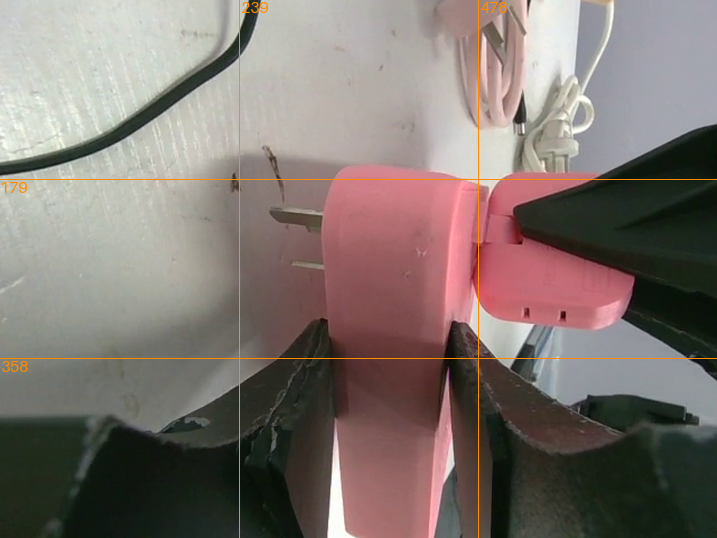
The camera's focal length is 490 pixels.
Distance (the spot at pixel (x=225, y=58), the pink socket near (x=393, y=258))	69 mm
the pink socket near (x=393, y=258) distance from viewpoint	112 mm
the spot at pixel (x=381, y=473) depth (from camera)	137 mm
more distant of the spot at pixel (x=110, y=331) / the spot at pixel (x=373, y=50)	the spot at pixel (x=373, y=50)
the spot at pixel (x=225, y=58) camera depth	129 mm
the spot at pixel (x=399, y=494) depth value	141 mm
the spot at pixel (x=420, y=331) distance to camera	117 mm
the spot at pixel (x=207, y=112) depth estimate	126 mm
